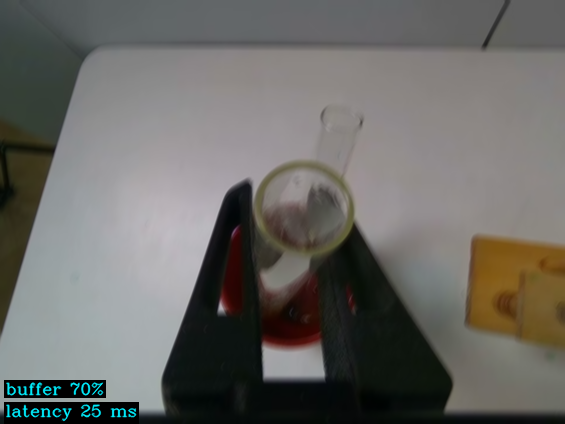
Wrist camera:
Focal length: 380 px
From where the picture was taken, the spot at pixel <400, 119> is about 32.6cm away.
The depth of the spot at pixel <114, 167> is 36.3cm.
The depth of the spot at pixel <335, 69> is 34.7cm.
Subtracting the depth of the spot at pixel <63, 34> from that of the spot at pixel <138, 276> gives -5.4cm.
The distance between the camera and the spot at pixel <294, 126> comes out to 34.1cm.
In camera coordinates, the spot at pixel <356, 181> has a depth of 32.0cm.
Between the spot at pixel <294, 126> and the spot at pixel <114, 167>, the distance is 18.1cm.
